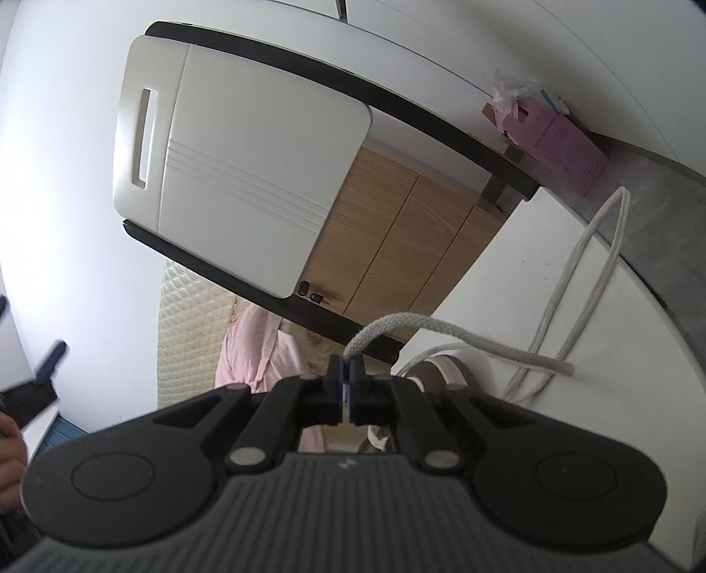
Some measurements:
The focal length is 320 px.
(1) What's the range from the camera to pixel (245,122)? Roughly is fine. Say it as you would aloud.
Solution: thirteen inches
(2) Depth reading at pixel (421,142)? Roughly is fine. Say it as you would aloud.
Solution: forty inches
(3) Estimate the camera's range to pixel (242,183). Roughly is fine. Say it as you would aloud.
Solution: fifteen inches
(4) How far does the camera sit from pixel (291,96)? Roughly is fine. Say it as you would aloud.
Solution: twelve inches
